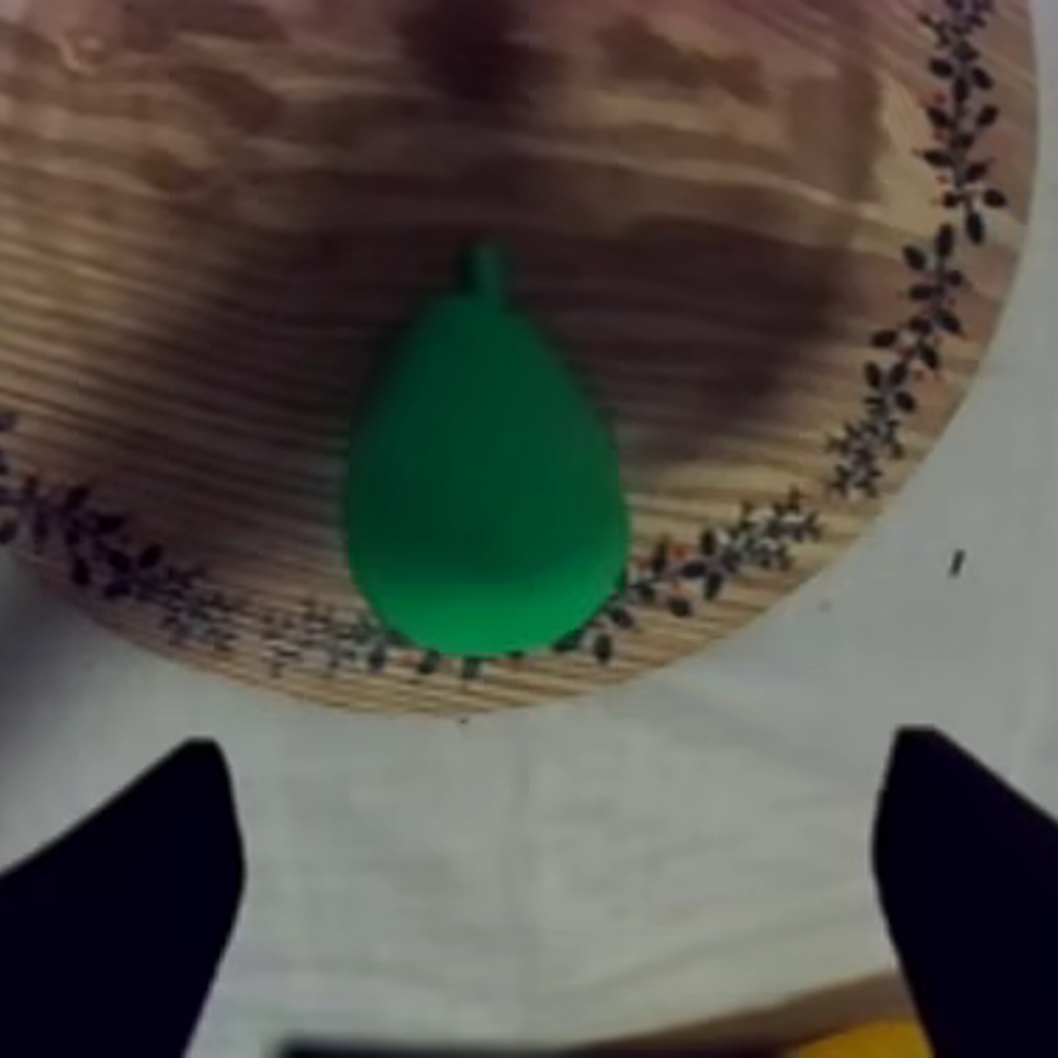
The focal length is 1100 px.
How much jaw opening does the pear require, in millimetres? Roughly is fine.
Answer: 60
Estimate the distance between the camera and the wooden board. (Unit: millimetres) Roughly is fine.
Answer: 236
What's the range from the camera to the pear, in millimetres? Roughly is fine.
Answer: 213
